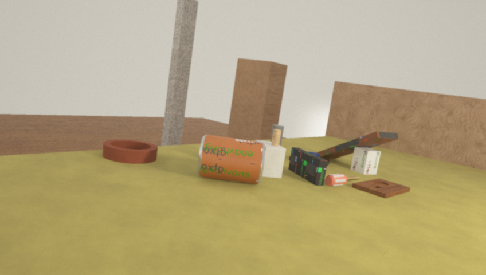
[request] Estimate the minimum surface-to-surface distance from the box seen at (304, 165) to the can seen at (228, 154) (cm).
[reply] 10.7cm
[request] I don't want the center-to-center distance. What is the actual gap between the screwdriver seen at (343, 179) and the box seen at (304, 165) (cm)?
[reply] 0.8cm
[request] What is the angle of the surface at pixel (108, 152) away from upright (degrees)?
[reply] 0 deg
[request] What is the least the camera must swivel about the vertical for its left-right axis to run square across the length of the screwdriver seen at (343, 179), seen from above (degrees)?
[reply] 50 deg
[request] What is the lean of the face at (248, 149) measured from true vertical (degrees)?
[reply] 46 deg
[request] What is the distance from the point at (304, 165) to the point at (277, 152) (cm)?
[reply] 7.3cm
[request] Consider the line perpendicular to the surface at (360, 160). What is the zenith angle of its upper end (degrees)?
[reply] 90 deg
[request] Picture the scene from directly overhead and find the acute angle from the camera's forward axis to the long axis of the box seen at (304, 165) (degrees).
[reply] 21 deg
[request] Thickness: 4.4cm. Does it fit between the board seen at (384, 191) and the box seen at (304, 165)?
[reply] yes
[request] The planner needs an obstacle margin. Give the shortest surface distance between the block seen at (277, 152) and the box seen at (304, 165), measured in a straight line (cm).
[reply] 4.5cm
